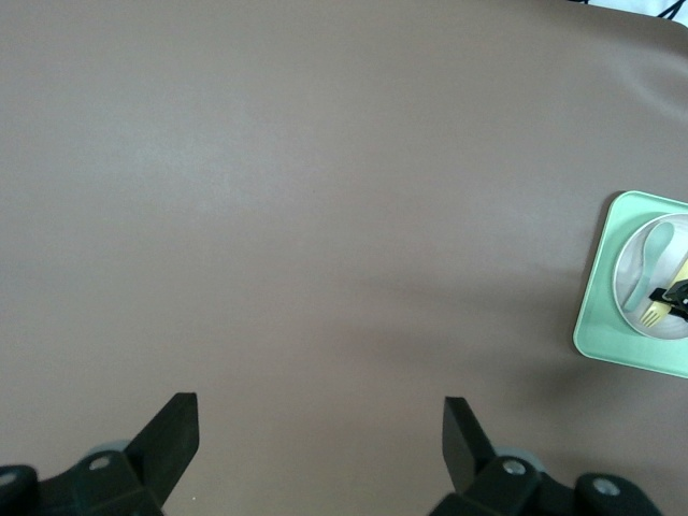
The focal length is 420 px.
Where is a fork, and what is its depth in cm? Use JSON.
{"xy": [658, 311], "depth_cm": 63.6}
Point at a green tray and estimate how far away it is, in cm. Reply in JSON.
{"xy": [603, 335], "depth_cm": 65.9}
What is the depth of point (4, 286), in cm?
59.9
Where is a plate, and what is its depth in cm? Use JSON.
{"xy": [672, 328], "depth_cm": 65.3}
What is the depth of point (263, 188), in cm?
60.8
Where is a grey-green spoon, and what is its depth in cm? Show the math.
Position in the image: (660, 235)
Opposite edges: (625, 311), (666, 222)
Span in the image = √((666 − 625)² + (311 − 222)²) = 98 px
Physical span ≈ 14.9 cm
Distance = focal length × physical span / span in the image = 420 × 14.9 / 98 = 63.9 cm
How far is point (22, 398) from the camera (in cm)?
61.6
